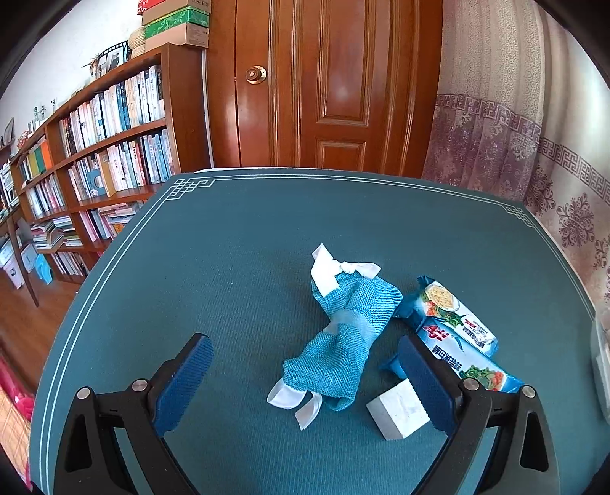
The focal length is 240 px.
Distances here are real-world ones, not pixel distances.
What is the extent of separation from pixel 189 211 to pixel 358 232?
0.223 metres

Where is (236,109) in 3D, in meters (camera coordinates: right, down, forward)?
(-0.257, -0.579, 0.684)

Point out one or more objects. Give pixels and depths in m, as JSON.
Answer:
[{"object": "teal felt tabletop", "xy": [236, 267], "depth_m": 0.216}]

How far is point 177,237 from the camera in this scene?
0.247 metres

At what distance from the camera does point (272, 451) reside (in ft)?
0.360

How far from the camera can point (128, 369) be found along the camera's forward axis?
0.135 m

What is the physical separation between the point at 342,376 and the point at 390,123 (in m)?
0.884

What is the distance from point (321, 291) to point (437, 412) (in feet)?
0.356

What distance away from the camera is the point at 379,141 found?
759 mm

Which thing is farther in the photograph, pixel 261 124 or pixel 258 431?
pixel 261 124

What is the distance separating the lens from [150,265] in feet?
0.703

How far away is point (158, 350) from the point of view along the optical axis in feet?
0.496

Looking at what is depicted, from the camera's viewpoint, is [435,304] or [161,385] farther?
[435,304]

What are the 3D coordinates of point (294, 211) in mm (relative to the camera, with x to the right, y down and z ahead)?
(-15, -69, 282)

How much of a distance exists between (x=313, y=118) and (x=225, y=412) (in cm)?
85.8

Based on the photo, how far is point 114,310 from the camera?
17.2 cm

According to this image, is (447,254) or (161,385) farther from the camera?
(447,254)

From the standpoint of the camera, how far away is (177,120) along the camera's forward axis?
20.89 inches
